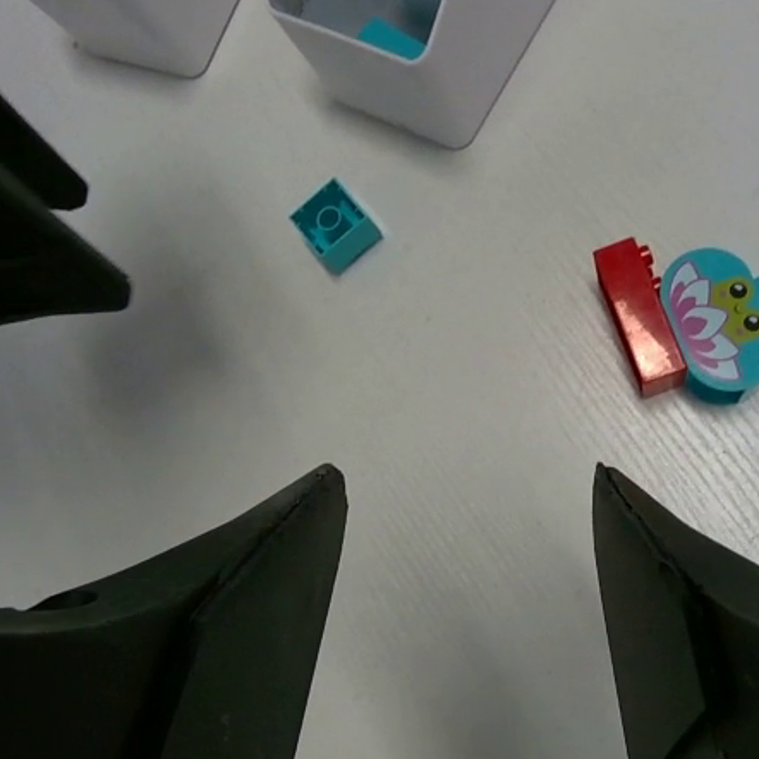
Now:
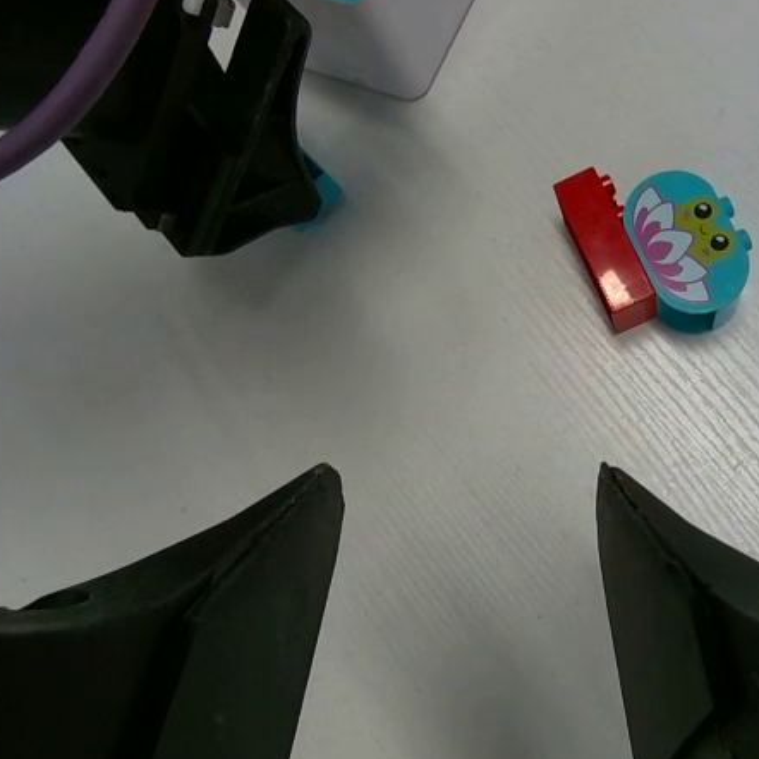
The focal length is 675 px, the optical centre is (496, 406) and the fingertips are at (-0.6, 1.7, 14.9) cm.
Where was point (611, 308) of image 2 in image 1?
[643, 378]
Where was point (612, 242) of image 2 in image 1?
[647, 312]
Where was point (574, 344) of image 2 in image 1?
[601, 405]
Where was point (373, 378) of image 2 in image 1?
[398, 420]
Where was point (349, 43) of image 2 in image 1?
[398, 90]
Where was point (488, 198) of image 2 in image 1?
[525, 253]
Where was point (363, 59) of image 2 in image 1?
[409, 105]
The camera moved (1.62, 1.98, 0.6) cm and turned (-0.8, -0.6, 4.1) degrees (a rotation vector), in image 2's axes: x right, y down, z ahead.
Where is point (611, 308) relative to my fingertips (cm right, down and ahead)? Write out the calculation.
Match in image 1: (643, 378)
Lens distortion: small
Without the rotation = (643, 378) rotated by (0.8, 0.6, -4.1) degrees = (648, 358)
Shift in y = 358 − 308 = 50 px
Pixels from centre = 358 − 406 = -48 px
Depth = (focal length × move down − pixels from centre × move ahead) / shift = (675 × 1.98 − (-48) × 0.6) / 50 = (1336.5 − (-28.8)) / 50 = 1365.3 / 50 = 27.3 cm
Right of the camera = (x − centre x) × depth / focal length = (611 − 496) × 27.3 / 675 = 4.7 cm
Down from the camera = (y − centre y) × depth / focal length = (308 − 406) × 27.3 / 675 = -4.0 cm
Offset = (right, down, depth) − fingertips = (4.7, -4.0, 27.3) − (-0.6, 1.7, 14.9) = (5.3, -5.7, 12.4) cm
If I closed now, would that point be between the fingertips? no
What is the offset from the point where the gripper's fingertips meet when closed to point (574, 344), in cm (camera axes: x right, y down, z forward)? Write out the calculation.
Match in image 1: (601, 405)
Lens distortion: small
Without the rotation = (601, 405) rotated by (0.8, 0.6, -4.1) degrees = (608, 388)
Shift in y = 388 − 344 = 44 px
Pixels from centre = 388 − 406 = -18 px
Depth = (focal length × move down − pixels from centre × move ahead) / shift = (675 × 1.98 − (-18) × 0.6) / 44 = (1336.5 − (-10.8)) / 44 = 1347.3 / 44 = 30.6 cm
Right of the camera = (x − centre x) × depth / focal length = (574 − 496) × 30.6 / 675 = 3.5 cm
Down from the camera = (y − centre y) × depth / focal length = (344 − 406) × 30.6 / 675 = -2.8 cm
Offset = (right, down, depth) − fingertips = (3.5, -2.8, 30.6) − (-0.6, 1.7, 14.9) = (4.1, -4.5, 15.7) cm
If I closed now, would that point be between the fingertips? no
